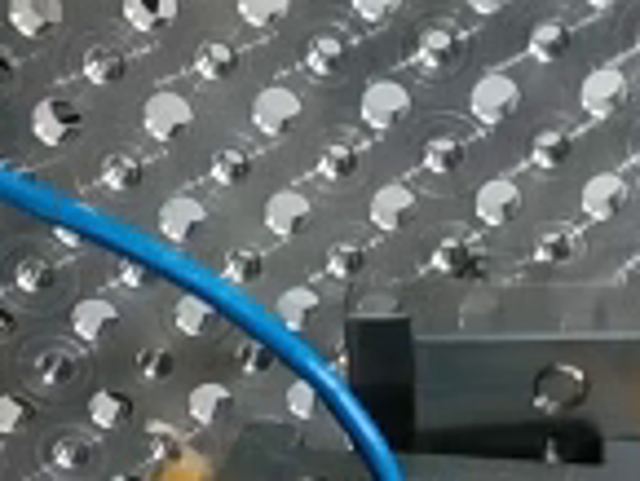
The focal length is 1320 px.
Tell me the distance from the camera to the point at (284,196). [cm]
25 centimeters

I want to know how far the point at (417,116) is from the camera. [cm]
25 centimeters

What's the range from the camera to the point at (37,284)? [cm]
27 centimeters

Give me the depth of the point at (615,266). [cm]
26 centimeters

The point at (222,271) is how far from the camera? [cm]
26 centimeters

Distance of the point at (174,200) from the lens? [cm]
26 centimeters

